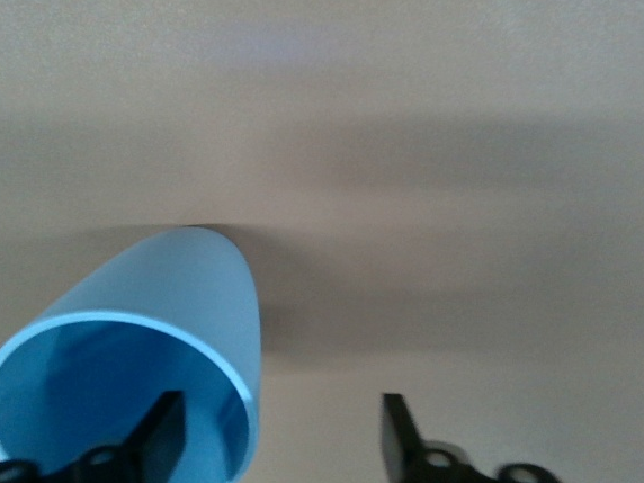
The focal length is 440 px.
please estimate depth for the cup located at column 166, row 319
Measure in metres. That's 0.115 metres.
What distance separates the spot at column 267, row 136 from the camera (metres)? I'd say 0.198 metres.
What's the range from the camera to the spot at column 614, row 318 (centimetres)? 24.5 centimetres from the camera.
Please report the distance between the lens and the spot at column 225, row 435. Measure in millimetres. 152 millimetres or so.
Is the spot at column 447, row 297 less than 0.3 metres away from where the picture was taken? yes
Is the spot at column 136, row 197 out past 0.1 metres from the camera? yes
